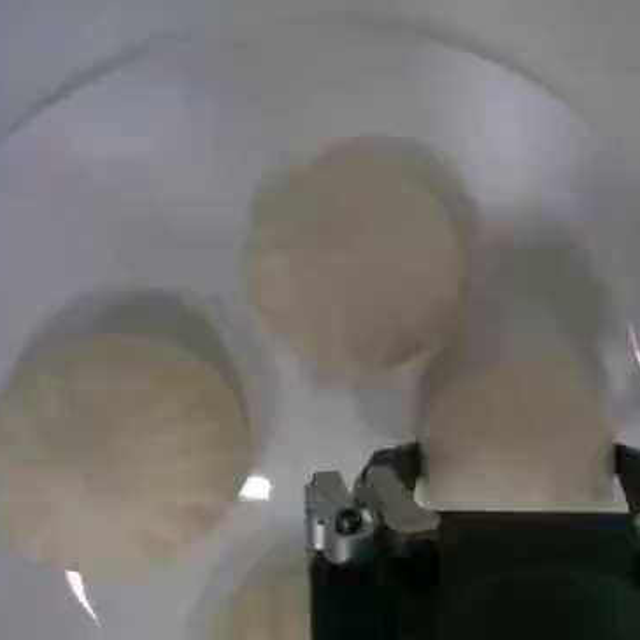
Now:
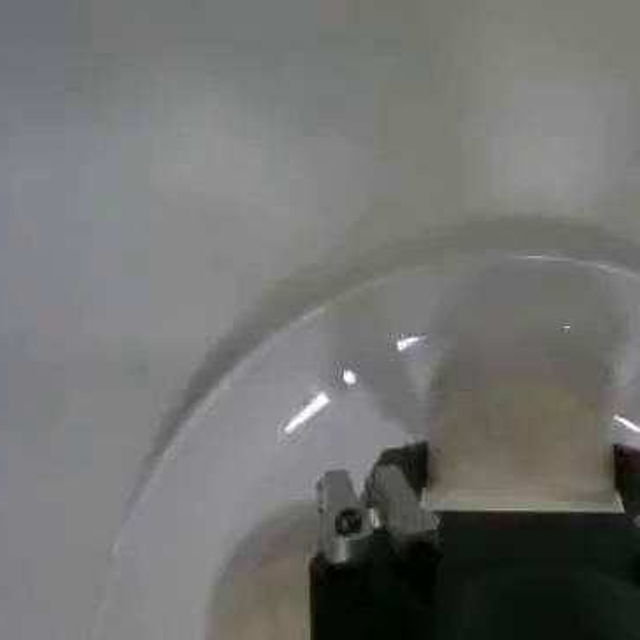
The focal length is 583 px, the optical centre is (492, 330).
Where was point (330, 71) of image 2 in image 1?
out of view
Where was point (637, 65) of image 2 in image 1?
out of view
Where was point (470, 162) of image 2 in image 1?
out of view
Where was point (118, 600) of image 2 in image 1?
out of view
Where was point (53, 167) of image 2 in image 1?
out of view
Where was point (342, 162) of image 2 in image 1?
out of view
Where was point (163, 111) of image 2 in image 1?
out of view
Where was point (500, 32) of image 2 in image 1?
out of view
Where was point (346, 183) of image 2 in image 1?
out of view
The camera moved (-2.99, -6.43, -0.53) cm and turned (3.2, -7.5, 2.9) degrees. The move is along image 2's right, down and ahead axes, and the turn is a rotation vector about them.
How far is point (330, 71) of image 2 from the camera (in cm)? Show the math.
Match in image 1: out of view, so can't triangulate
Depth: about 26.5 cm
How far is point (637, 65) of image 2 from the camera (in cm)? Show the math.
Match in image 1: out of view, so can't triangulate
Depth: about 27.3 cm
